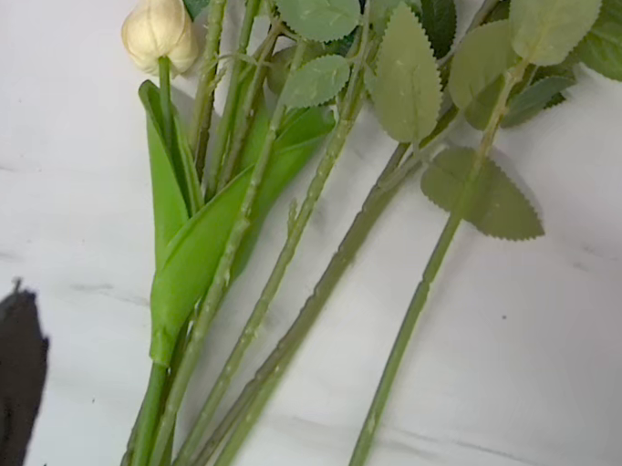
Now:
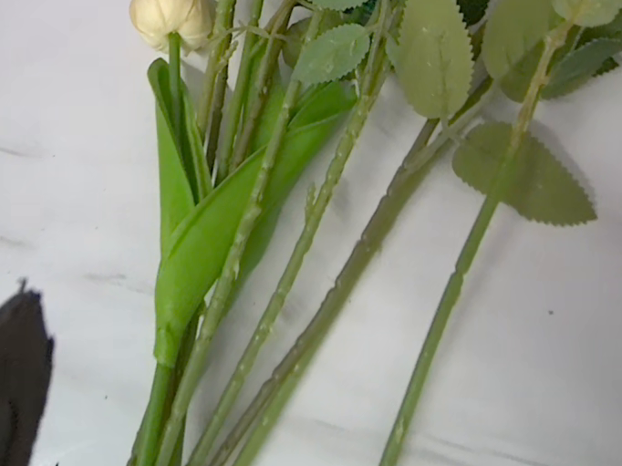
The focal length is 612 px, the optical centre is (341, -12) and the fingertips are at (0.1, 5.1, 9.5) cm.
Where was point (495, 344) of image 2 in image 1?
[456, 346]
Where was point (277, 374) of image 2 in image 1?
[259, 375]
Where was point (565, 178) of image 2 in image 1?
[519, 198]
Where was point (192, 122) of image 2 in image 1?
[183, 141]
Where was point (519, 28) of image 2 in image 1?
[481, 64]
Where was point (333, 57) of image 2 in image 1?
[316, 85]
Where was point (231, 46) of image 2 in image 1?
[218, 71]
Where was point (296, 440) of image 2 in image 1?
[276, 435]
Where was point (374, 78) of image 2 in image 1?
[352, 105]
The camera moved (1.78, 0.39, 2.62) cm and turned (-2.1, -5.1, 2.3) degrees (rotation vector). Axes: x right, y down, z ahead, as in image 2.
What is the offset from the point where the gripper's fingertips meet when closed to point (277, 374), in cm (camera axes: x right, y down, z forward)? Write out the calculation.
Same point in image 1: (259, 375)
Lens distortion: small
Corrected for the turn = (259, 375) rotated by (2.1, 5.1, -2.3) degrees = (330, 344)
Disparity in x = 330 - 277 = 53 px
Pixels from centre = 330 - 341 = -11 px
Depth = (focal length * move right - pixels from centre * move ahead) / disparity = (612 * 1.78 - (-11) * 2.62) / 53 = (1089.36 - (-28.82)) / 53 = 1118.18 / 53 = 21.1 cm
Right of the camera: about -2.2 cm
Down from the camera: about 12.4 cm
From the fingertips = (right, down, depth) - fingertips = (-2.2, 12.4, 21.1) - (0.1, 5.1, 9.5) = (-2.3, 7.3, 11.6) cm
Is that point where the fingertips would close? no
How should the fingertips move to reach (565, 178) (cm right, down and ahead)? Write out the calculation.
Same point in image 1: (519, 198)
Lens distortion: small
Corrected for the turn = (519, 198) rotated by (2.1, 5.1, -2.3) degrees = (585, 171)
Disparity in x = 585 - 565 = 20 px
Pixels from centre = 585 - 341 = 244 px
Depth = (focal length * move right - pixels from centre * move ahead) / disparity = (612 * 1.78 - 244 * 2.62) / 20 = (1089.36 - 639.28) / 20 = 450.08 / 20 = 22.5 cm
Right of the camera: about 8.3 cm
Down from the camera: about 6.5 cm
From the fingertips = (right, down, depth) - fingertips = (8.3, 6.5, 22.5) - (0.1, 5.1, 9.5) = (8.2, 1.4, 13.0) cm
Is that point where the fingertips would close? no
